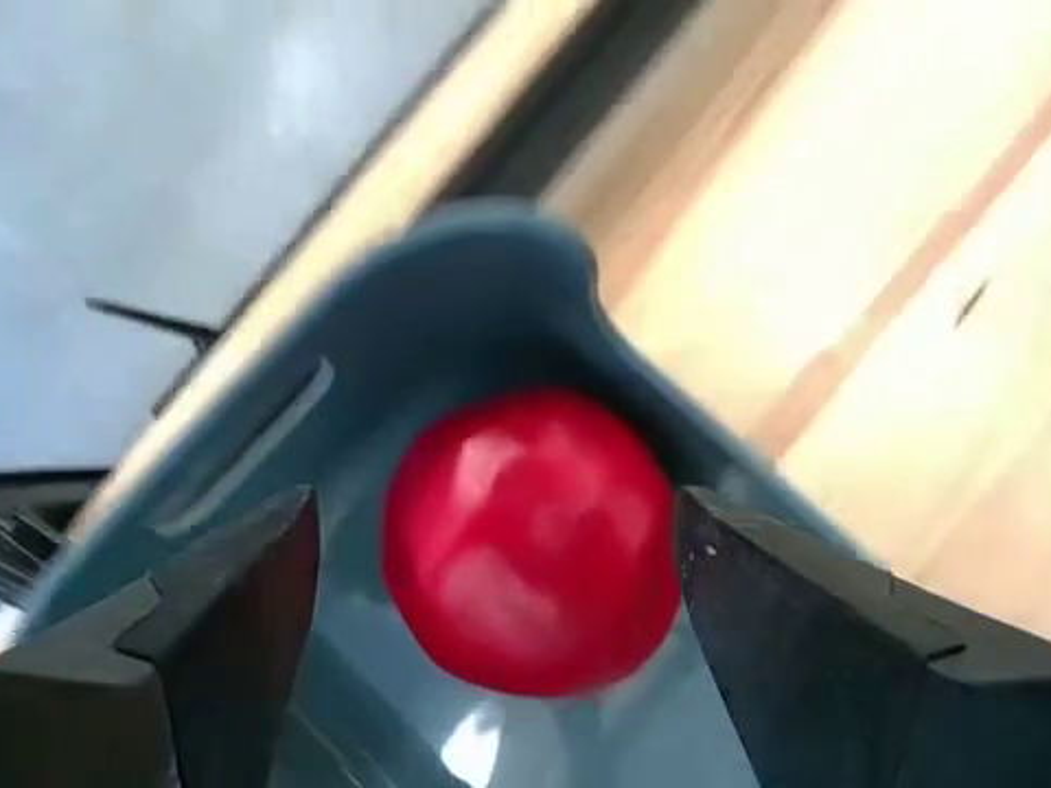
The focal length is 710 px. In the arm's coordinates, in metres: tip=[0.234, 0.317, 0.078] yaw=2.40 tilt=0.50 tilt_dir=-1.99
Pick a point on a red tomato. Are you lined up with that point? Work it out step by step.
Red tomato: pixel (530, 576)
Where the gripper would land: (516, 517)
Error right in the picture ≈ 0.003 m
Error up in the picture ≈ -0.011 m
Picture right, in the arm's axes = (cos(yaw), sin(yaw)) = (cos(2.40), sin(2.40)) = (-0.737, 0.675)
Picture up, in the arm's axes = (-sin(yaw), cos(yaw)) = (-0.675, -0.737)
Move = error right × picture right + error up × picture up = 0.003 × (-0.737, 0.675) + (-0.011) × (-0.675, -0.737) = (0.005, 0.010) m
Goal = tip + move = (0.234, 0.317) + (0.005, 0.010) = (0.239, 0.327) m
Distance to move = √(0.005² + 0.010²) = 0.011 m
Lined up (within 0.02 m)? 0.011 < 0.02, so yes
